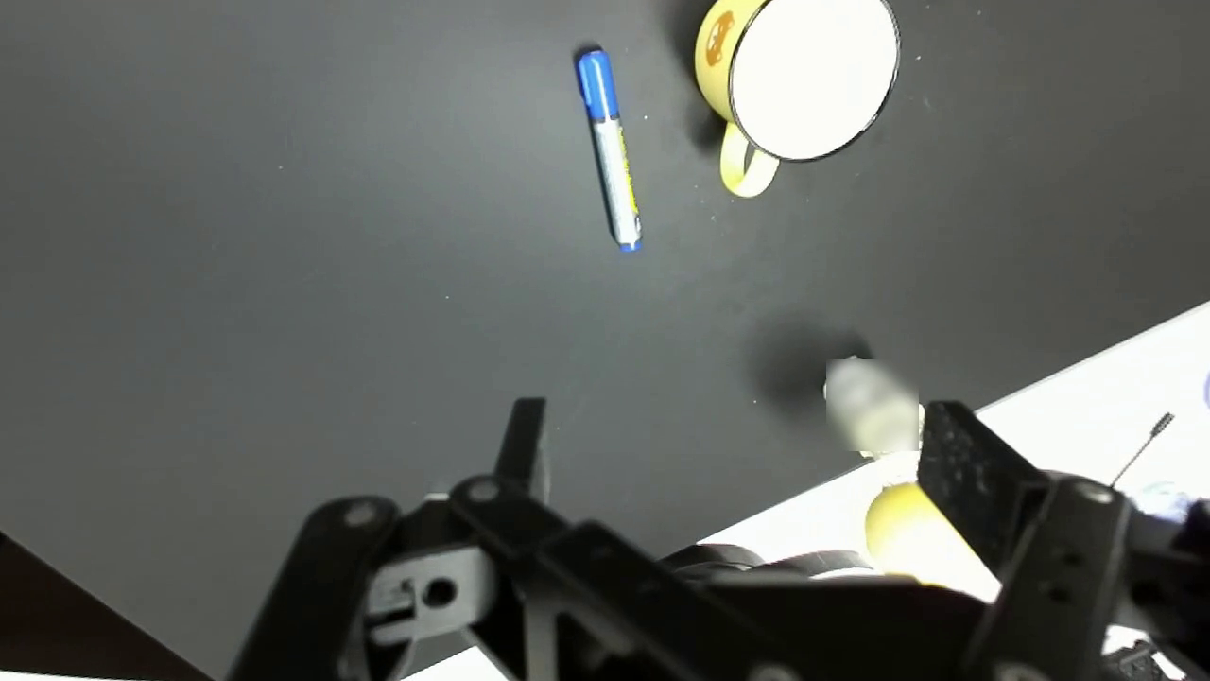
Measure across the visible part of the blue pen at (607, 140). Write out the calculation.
Physical size: about 13.0 cm
Endpoints: (591, 51), (628, 251)
Size in the image = sqrt((628 - 591)^2 + (251 - 51)^2) = 203 px
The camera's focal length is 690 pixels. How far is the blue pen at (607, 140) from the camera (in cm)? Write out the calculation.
Distance from the camera = focal length * physical size / size in the image = 690 * 13.0 / 203 = 44.2 cm
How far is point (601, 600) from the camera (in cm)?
8.3
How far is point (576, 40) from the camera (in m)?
0.420
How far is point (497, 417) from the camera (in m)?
0.545
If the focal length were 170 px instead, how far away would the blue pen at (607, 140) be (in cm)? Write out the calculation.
Distance from the camera = focal length * physical size / size in the image = 170 * 13.0 / 203 = 10.9 cm
